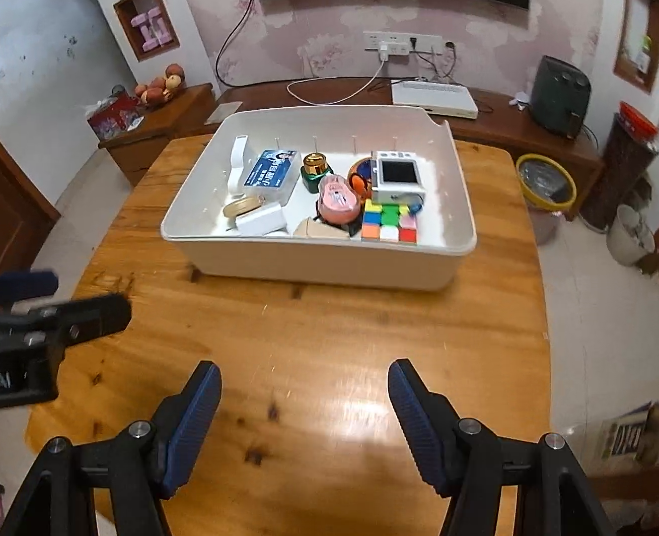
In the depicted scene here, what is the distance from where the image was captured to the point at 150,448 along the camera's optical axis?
6.3 cm

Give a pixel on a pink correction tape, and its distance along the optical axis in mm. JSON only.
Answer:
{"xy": [339, 198], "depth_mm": 339}

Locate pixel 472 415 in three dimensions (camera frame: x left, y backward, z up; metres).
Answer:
(-0.135, -0.242, -0.133)

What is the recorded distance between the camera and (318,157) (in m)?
0.38

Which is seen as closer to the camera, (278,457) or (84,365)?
(278,457)

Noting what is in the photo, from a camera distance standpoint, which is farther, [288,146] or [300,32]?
[300,32]

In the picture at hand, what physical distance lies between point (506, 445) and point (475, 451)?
15mm

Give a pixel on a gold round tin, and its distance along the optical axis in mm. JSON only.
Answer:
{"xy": [241, 206], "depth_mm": 359}

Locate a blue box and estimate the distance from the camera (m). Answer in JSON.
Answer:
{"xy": [270, 169], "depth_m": 0.395}

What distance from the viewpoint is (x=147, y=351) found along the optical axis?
30.6cm

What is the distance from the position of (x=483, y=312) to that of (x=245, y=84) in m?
1.52

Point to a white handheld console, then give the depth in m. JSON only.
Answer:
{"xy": [399, 177], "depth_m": 0.311}

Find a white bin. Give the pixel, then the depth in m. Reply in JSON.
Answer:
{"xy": [316, 264], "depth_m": 0.291}

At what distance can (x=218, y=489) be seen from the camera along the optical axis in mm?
222

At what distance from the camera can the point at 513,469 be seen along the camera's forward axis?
6.2 centimetres

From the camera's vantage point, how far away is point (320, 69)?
1.21m

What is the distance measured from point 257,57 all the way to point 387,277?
139.1 cm

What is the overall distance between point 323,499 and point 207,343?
198 mm

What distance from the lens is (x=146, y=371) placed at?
0.29 m

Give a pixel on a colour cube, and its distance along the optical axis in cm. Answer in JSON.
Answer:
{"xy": [389, 226], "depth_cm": 29.6}

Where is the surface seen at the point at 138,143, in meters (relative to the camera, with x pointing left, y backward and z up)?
(0.812, -1.083, 0.554)

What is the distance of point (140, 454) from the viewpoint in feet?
0.19

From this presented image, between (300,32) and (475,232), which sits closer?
(475,232)
